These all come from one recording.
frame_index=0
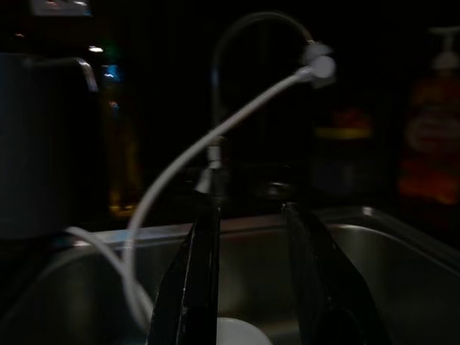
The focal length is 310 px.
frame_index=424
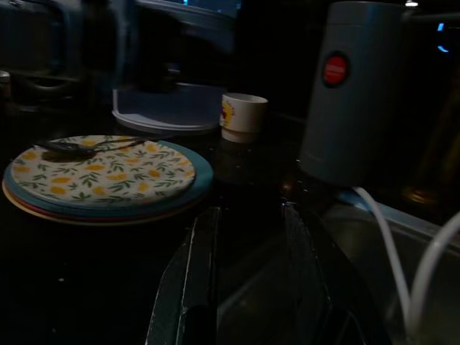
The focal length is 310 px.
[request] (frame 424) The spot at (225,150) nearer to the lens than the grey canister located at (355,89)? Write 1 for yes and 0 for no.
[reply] 0
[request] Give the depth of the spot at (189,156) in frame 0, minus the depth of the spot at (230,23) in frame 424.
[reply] -13.9 cm
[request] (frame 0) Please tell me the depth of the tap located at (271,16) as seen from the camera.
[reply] 41.6 cm
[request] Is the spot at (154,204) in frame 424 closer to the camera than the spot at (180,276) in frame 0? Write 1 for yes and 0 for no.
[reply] 0
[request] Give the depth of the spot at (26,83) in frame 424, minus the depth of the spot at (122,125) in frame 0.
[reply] 11.5 cm
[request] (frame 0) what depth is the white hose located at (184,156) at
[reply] 39.2 cm
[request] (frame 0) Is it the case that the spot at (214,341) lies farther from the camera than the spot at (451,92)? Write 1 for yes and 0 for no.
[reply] 0
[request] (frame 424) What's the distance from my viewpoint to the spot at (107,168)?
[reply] 32.5 cm
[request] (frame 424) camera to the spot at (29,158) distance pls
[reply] 31.4 cm
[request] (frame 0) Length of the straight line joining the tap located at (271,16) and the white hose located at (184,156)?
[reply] 22.8 cm
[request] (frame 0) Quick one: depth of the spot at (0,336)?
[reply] 28.5 cm
